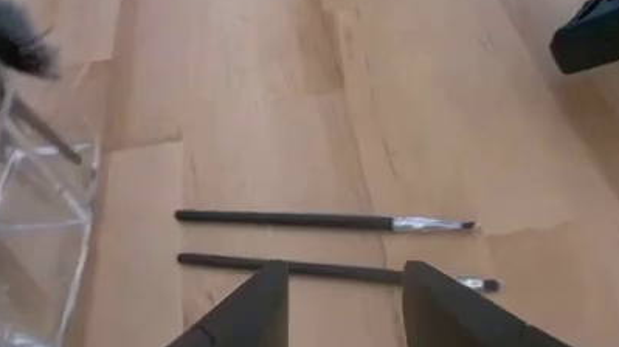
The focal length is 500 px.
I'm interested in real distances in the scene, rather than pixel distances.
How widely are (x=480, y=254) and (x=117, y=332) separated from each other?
16.4 cm

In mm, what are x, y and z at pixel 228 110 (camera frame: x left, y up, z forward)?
(46, 35, 288)

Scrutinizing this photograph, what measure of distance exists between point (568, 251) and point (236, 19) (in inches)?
9.47

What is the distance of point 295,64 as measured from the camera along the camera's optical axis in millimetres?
306

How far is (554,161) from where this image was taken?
0.251 m

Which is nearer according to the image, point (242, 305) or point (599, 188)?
point (242, 305)

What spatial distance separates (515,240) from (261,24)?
206 millimetres

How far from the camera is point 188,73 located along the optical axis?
12.15 inches

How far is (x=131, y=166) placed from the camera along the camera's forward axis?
26.9 cm

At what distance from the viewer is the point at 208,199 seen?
252 millimetres

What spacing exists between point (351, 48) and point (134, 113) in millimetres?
134

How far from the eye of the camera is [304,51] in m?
0.312

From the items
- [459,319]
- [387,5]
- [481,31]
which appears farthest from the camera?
[387,5]

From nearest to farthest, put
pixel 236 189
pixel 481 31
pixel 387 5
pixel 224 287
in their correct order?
pixel 224 287, pixel 236 189, pixel 481 31, pixel 387 5

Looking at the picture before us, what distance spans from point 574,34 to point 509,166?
0.067m

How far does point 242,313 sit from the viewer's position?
7.6cm

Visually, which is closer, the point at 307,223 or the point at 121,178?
the point at 307,223

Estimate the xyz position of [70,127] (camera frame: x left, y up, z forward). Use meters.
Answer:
(0.137, 0.026, 0.288)

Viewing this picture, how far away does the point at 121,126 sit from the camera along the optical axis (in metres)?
0.286

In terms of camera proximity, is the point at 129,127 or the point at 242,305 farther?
the point at 129,127

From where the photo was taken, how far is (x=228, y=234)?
24.0 cm

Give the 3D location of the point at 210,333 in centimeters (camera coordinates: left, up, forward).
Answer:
(1.4, -2.2, 6.9)

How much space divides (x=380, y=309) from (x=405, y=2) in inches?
8.27
